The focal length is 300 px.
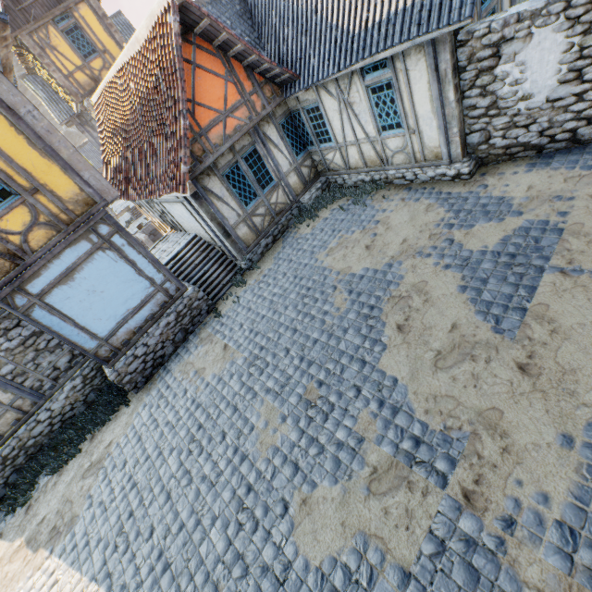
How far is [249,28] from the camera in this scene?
30.7 ft

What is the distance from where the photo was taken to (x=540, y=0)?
5.42 metres

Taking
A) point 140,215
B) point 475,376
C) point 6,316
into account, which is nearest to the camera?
point 475,376

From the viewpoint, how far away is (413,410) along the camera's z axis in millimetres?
4734

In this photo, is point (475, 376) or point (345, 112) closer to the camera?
point (475, 376)

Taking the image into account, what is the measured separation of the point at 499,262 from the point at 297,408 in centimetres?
484

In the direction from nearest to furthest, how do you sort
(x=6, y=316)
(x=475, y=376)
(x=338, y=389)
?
(x=475, y=376), (x=338, y=389), (x=6, y=316)

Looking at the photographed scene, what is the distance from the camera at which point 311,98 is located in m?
8.96

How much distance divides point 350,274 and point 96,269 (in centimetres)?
635

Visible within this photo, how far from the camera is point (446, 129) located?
7336 millimetres

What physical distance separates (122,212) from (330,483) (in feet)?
43.2

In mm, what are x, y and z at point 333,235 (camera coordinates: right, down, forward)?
(1142, -1847, 9023)

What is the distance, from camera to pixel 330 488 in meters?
4.57

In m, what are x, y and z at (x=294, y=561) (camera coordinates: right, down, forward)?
(-0.02, 3.76, 4.18)

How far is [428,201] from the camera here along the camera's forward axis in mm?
7953

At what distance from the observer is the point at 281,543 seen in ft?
14.4

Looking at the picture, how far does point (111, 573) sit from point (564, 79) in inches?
506

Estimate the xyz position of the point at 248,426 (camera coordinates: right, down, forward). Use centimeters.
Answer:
(-97, 265, 600)

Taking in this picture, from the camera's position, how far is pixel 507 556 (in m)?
3.30

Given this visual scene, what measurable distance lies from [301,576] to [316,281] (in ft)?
19.0

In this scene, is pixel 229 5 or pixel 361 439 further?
pixel 229 5

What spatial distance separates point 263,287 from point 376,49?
6367 mm

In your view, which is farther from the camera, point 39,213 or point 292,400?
point 39,213
